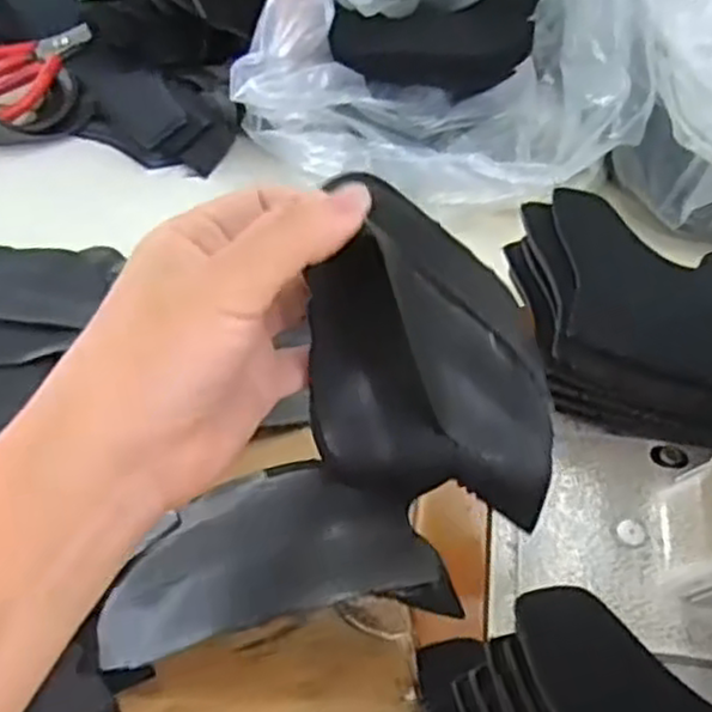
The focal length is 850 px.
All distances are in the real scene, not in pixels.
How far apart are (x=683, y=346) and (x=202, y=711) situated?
248mm

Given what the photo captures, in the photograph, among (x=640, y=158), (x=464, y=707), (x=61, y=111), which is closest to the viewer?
(x=464, y=707)

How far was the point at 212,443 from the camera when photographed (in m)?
0.244

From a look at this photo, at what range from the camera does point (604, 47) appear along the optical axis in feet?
1.801

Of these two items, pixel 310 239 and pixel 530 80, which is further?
pixel 530 80

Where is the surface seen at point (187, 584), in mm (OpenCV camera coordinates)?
(-64, 86, 324)

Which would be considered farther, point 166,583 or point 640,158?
point 640,158

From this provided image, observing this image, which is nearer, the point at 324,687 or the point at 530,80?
the point at 324,687

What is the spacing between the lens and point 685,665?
33.3 centimetres

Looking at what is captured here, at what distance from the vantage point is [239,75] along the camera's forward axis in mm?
566

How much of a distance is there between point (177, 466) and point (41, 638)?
56 mm

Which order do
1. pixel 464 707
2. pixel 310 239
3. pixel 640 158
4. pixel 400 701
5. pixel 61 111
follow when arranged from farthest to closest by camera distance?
pixel 61 111
pixel 640 158
pixel 400 701
pixel 464 707
pixel 310 239

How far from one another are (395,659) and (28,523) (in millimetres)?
174

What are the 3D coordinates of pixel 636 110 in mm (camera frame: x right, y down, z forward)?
(183, -161, 550)

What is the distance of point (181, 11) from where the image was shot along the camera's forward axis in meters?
0.651

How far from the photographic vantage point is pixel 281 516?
328 millimetres

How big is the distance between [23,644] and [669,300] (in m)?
0.304

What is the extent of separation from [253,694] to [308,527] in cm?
6.6

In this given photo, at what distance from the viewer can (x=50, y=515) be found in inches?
8.52

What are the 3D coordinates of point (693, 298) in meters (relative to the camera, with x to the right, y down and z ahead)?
(0.159, -0.027, 0.395)

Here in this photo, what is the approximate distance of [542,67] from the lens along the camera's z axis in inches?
24.27

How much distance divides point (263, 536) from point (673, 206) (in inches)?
13.79

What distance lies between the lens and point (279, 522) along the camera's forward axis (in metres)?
0.328
